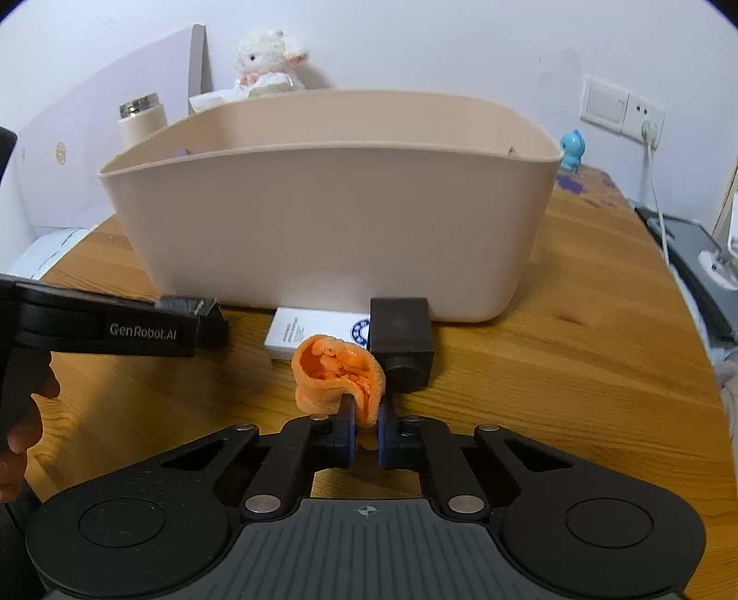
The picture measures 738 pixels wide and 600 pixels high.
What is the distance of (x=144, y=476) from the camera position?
0.058m

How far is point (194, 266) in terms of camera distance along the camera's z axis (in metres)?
0.197

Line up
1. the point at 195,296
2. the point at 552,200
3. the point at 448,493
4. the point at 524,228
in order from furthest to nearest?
the point at 552,200 > the point at 195,296 > the point at 524,228 > the point at 448,493

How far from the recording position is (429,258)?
0.172m

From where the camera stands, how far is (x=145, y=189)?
0.505ft

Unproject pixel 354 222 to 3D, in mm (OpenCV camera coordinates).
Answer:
(-7, -48, 159)

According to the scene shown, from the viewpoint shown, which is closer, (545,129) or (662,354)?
(662,354)

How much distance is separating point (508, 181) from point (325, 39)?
2.018ft

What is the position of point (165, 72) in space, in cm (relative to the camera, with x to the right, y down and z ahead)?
(-47.2, -58.4, 53.3)

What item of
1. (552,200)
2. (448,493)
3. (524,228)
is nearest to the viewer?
(448,493)

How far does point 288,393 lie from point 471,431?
103mm

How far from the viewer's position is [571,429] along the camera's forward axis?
0.542ft

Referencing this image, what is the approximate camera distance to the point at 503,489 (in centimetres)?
6.7

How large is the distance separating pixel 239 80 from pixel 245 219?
1.791 feet

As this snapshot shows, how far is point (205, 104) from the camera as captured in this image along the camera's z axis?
1.514ft

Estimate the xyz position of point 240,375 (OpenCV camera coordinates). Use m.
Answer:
(-0.078, 0.031, 0.198)

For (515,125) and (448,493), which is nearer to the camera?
(448,493)

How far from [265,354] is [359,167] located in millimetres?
127

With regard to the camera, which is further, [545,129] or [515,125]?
[545,129]

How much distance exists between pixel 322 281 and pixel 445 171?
0.301ft

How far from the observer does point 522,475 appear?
0.209ft

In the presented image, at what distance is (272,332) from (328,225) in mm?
75

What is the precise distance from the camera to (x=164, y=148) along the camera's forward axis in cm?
23.3
